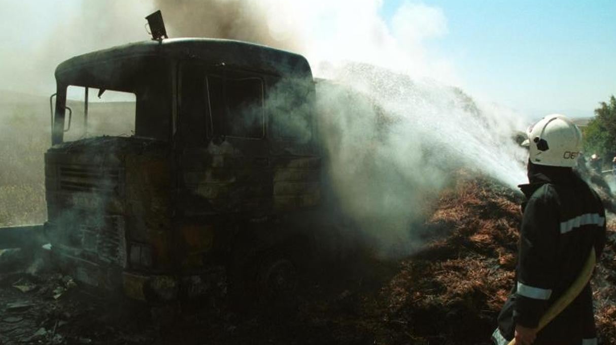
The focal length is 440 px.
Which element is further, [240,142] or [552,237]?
[240,142]

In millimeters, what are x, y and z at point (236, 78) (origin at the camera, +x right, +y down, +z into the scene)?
(-727, -957, 4517)

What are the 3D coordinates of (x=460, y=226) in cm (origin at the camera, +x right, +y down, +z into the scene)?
(193, 68, 558)

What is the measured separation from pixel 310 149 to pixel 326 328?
6.69ft

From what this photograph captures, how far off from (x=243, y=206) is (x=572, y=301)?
299 cm

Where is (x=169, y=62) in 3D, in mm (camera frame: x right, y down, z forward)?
(-1288, -1026, 4127)

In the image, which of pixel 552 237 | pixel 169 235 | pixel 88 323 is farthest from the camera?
pixel 88 323

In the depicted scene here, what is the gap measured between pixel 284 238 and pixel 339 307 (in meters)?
1.00

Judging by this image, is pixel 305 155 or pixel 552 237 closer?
pixel 552 237

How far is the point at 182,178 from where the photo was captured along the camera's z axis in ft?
13.2

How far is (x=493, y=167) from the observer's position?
6969 millimetres

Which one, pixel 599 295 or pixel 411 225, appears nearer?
pixel 599 295

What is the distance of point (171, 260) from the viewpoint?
157 inches

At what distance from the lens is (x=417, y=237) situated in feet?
18.9

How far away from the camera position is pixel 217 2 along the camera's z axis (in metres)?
11.6

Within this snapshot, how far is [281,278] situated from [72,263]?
2220 millimetres

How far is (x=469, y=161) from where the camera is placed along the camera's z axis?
6841 mm

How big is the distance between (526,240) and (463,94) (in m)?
8.81

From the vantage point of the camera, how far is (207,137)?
13.8 feet

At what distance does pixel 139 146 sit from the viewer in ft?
13.5

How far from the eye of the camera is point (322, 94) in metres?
5.89

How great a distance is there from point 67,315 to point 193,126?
266 centimetres

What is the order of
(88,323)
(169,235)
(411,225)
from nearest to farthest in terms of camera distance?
1. (169,235)
2. (88,323)
3. (411,225)
